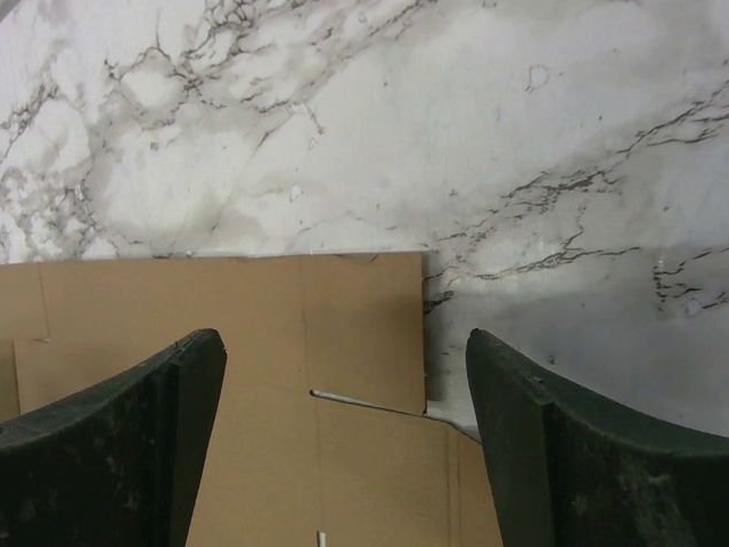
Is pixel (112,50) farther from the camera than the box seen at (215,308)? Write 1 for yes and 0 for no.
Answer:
1
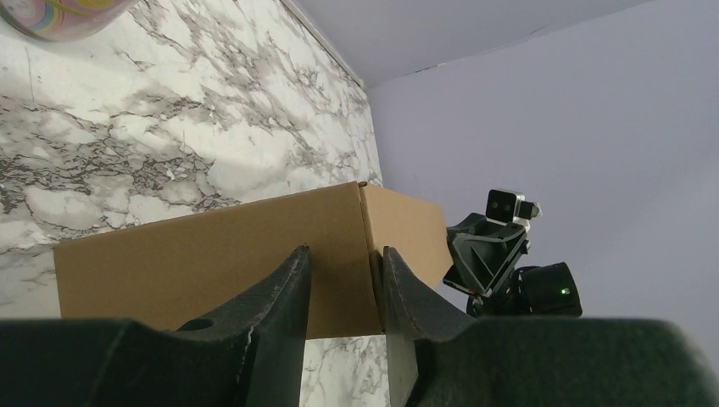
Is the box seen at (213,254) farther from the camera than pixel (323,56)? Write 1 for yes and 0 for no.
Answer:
0
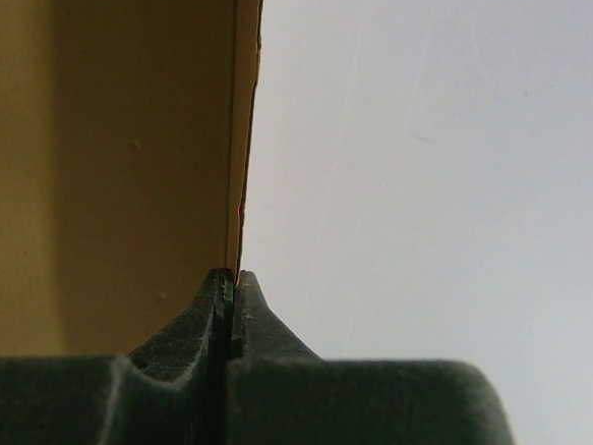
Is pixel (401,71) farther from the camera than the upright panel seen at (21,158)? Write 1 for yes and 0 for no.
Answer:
1
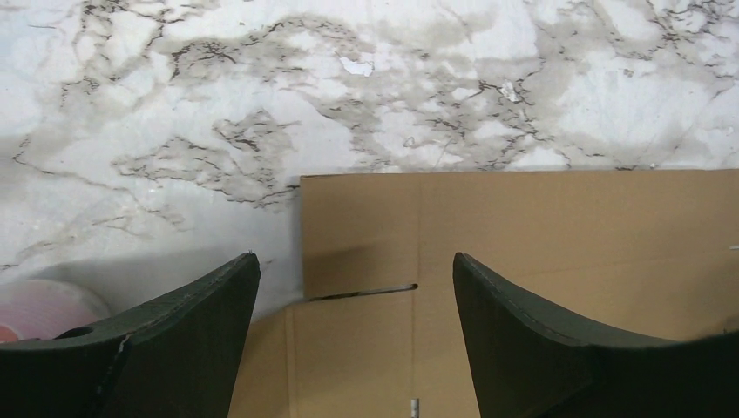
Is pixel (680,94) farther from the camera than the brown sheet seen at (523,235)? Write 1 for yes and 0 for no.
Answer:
1
